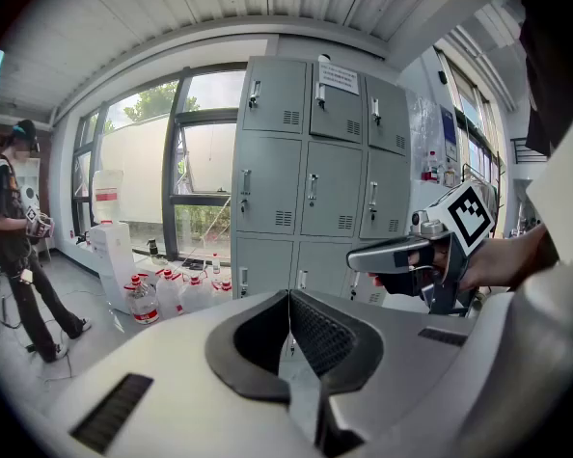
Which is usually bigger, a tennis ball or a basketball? A basketball.
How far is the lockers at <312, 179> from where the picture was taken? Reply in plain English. The camera depth at the lockers at <312, 179> is 603 mm.
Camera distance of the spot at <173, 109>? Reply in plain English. From the lens, the spot at <173, 109> is about 951 mm away.
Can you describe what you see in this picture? I see a bright room with a grey locker cabinet, large windows, clear jugs on the floor, a person standing on the left, and a hand holding a gripper-like device with a black-and-white marker on the right.
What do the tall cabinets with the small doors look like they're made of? They look like they're made of painted metal.
